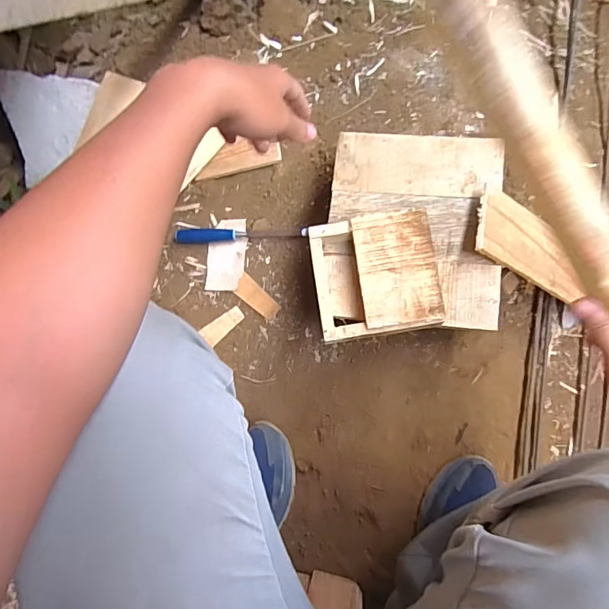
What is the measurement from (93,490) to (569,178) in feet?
1.17

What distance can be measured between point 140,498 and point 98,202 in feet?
0.57

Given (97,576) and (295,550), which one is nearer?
(97,576)

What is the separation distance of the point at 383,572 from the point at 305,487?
5.95 inches

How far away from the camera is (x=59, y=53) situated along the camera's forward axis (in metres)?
0.88

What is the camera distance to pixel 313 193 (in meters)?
0.75

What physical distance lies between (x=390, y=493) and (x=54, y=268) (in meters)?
0.55

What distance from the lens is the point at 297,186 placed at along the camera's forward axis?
2.501ft

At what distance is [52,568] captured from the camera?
250mm

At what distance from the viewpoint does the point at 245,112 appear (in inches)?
13.41

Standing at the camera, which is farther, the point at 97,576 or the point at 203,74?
the point at 203,74

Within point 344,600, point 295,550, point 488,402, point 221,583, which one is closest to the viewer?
point 221,583

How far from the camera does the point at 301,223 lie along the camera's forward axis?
2.462 ft

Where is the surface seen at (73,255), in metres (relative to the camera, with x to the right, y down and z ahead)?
(-0.117, -0.024, 0.227)

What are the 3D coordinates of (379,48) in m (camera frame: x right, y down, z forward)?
(0.131, -0.449, 0.822)

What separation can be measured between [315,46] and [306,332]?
1.783 ft

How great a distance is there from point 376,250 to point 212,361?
1.056 ft

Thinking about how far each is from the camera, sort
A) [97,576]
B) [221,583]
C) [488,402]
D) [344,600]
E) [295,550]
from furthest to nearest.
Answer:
1. [488,402]
2. [295,550]
3. [344,600]
4. [221,583]
5. [97,576]

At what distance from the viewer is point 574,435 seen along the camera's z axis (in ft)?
2.31

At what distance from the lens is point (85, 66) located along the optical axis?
0.88m

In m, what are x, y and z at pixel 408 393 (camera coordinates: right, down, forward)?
(0.153, 0.131, 0.659)

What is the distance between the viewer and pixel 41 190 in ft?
0.78
